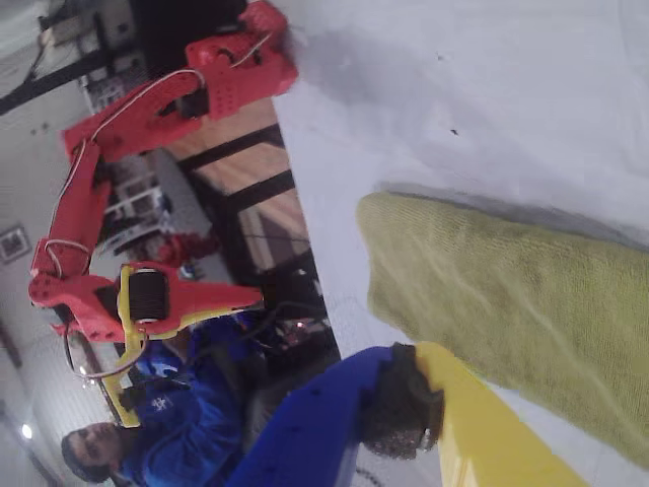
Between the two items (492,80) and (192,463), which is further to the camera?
(192,463)

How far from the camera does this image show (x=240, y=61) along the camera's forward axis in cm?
68.8

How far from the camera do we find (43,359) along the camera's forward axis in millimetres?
4491

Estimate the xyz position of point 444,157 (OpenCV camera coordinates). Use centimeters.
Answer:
(9.7, -6.3, 53.1)

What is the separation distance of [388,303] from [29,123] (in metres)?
4.272

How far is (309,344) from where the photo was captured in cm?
187.8

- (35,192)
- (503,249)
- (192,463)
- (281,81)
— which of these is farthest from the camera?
(35,192)

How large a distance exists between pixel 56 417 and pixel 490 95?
4771mm

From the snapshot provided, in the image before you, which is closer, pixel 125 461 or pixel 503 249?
pixel 503 249

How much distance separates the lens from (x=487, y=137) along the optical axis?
18.45 inches

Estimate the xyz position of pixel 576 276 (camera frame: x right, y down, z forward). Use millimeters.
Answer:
(152, 23, 389)

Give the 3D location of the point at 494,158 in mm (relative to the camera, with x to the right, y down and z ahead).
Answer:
(122, -56, 472)

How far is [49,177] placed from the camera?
173.98 inches

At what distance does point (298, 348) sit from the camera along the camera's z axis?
6.225ft

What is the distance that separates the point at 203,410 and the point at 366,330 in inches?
44.45

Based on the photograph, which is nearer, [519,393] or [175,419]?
[519,393]

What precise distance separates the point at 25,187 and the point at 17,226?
0.904 feet

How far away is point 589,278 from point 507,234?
0.086 meters

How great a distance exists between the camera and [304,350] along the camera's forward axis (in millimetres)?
1887

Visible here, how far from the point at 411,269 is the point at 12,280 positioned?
438.2 cm

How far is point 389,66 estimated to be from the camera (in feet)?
1.814

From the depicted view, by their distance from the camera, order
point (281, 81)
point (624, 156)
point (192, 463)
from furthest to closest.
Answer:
point (192, 463)
point (281, 81)
point (624, 156)

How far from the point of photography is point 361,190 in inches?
27.70
